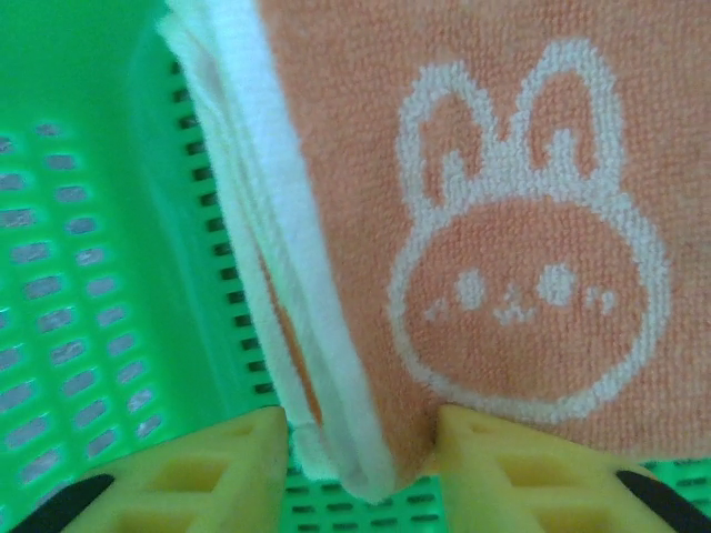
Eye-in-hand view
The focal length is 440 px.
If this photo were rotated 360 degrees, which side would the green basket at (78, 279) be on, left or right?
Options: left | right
left

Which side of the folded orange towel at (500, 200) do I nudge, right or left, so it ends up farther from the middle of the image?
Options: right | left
left

